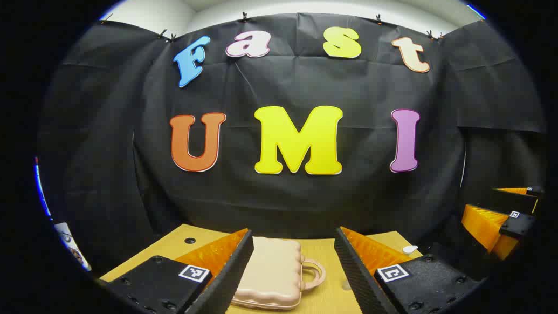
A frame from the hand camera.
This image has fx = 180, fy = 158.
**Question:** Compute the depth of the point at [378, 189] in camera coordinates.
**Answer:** 60.7 centimetres

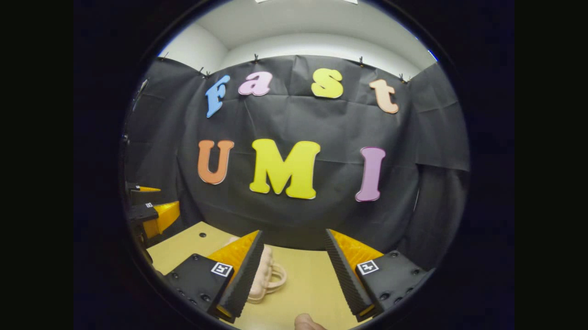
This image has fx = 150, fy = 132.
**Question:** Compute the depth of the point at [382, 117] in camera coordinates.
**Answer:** 69.0 centimetres

